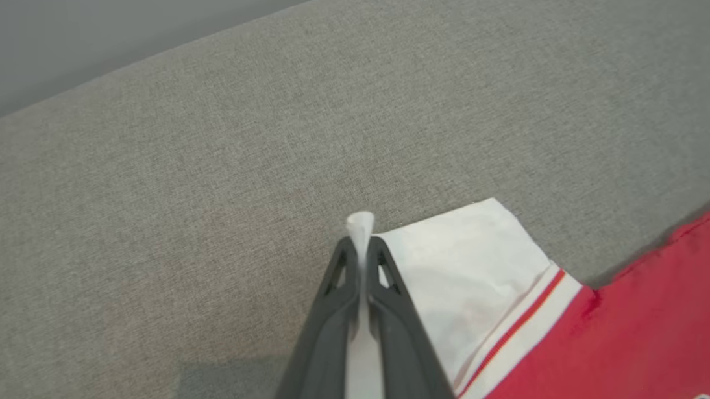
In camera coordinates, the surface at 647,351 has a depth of 14.8 centimetres.
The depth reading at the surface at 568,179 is 17.6 centimetres.
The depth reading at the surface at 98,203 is 16.2 centimetres.
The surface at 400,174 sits 17.1 centimetres from the camera.
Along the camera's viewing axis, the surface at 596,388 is 14.1 centimetres out.
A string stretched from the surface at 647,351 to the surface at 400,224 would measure 14.8 centimetres.
